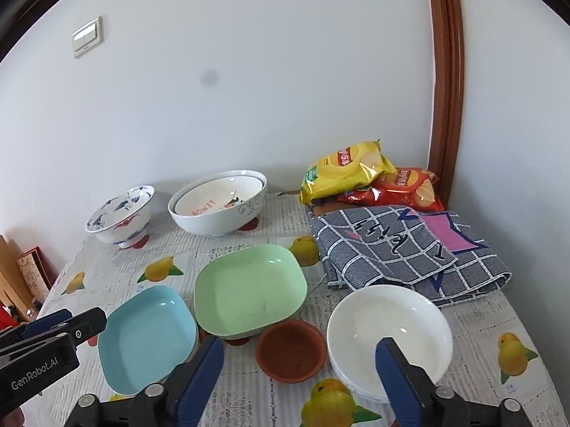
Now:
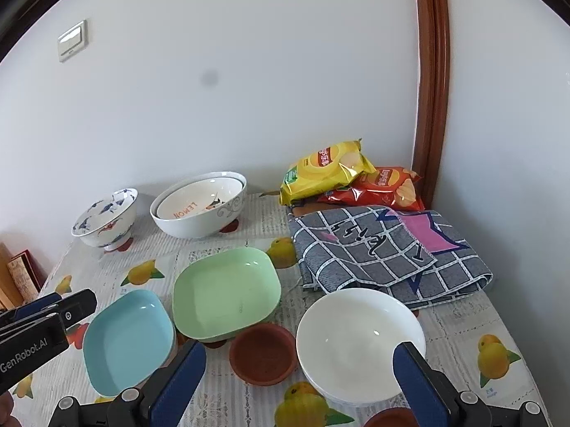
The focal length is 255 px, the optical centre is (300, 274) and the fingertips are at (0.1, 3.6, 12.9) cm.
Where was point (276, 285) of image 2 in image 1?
[301, 282]
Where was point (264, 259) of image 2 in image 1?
[288, 257]
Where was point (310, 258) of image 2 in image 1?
[336, 255]
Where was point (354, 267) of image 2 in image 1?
[379, 265]
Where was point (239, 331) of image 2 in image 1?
[265, 328]
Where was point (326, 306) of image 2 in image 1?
[355, 302]
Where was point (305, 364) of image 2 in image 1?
[336, 360]
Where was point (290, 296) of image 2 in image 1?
[314, 294]
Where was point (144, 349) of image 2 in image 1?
[163, 345]
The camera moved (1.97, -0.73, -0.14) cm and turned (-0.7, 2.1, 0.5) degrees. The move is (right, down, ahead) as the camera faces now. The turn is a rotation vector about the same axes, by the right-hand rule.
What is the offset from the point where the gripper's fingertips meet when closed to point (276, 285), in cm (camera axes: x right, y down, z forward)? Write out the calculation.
In image 1: (301, 282)
Lens distortion: small
With the camera's turn undone = (301, 282) rotated by (0.7, -2.1, -0.5) degrees = (292, 279)
Disparity in x = 292 - 276 = 16 px
Pixels from centre = 292 - 300 = -8 px
Depth = (focal length × move right - pixels from centre × move ahead) / disparity = (255 × 1.97 - (-8) × (-0.14)) / 16 = (502.35 - 1.12) / 16 = 501.23 / 16 = 31.3 cm
Right of the camera = (x - centre x) × depth / focal length = (276 - 300) × 31.3 / 255 = -2.9 cm
Down from the camera = (y - centre y) × depth / focal length = (285 - 274) × 31.3 / 255 = 1.4 cm
From the fingertips = (right, down, depth) - fingertips = (-2.9, 1.4, 31.3) - (0.1, 3.6, 12.9) = (-3.0, -2.2, 18.4) cm
If I closed now, would that point be between the fingertips? no
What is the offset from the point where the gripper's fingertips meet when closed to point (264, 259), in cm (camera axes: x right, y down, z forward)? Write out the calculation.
In image 1: (288, 257)
Lens distortion: small
With the camera's turn undone = (288, 257) rotated by (0.7, -2.1, -0.5) degrees = (278, 254)
Disparity in x = 278 - 264 = 14 px
Pixels from centre = 278 - 300 = -22 px
Depth = (focal length × move right - pixels from centre × move ahead) / disparity = (255 × 1.97 - (-22) × (-0.14)) / 14 = (502.35 - 3.08) / 14 = 499.27 / 14 = 35.7 cm
Right of the camera = (x - centre x) × depth / focal length = (264 - 300) × 35.7 / 255 = -5.0 cm
Down from the camera = (y - centre y) × depth / focal length = (259 - 274) × 35.7 / 255 = -2.1 cm
From the fingertips = (right, down, depth) - fingertips = (-5.0, -2.1, 35.7) - (0.1, 3.6, 12.9) = (-5.1, -5.7, 22.8) cm
If I closed now, would that point be between the fingertips? no
